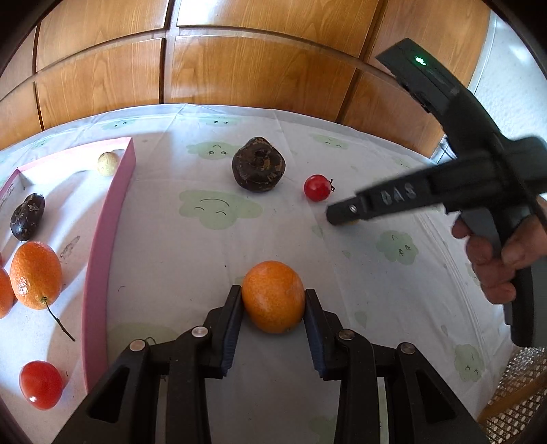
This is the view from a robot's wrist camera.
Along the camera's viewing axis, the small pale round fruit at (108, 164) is 139mm out.
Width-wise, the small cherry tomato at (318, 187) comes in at 26mm.
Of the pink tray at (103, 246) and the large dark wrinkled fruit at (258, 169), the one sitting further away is the large dark wrinkled fruit.
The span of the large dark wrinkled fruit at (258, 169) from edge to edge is 46mm.
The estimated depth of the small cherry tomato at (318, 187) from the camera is 185mm.
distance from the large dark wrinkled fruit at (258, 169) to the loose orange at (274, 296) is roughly 116mm
